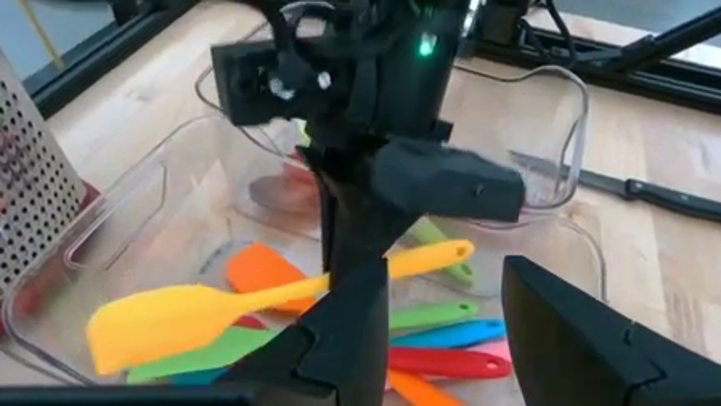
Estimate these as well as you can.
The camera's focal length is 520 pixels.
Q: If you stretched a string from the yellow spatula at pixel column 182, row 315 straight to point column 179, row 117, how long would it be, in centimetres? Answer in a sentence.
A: A straight line from the yellow spatula at pixel column 182, row 315 to point column 179, row 117 would be 29.4 cm long.
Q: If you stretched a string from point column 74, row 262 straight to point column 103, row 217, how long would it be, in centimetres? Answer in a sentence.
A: A straight line from point column 74, row 262 to point column 103, row 217 would be 4.2 cm long.
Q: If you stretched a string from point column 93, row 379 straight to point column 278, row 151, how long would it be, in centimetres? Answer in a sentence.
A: A straight line from point column 93, row 379 to point column 278, row 151 would be 21.6 cm long.
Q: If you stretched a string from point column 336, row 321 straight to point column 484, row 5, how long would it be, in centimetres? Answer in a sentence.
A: A straight line from point column 336, row 321 to point column 484, row 5 would be 57.3 cm long.
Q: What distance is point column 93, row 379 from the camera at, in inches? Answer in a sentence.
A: From where the picture was taken, point column 93, row 379 is about 12.4 in away.
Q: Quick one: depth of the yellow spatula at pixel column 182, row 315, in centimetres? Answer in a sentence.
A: From the viewpoint of this photo, the yellow spatula at pixel column 182, row 315 is 24.7 cm away.
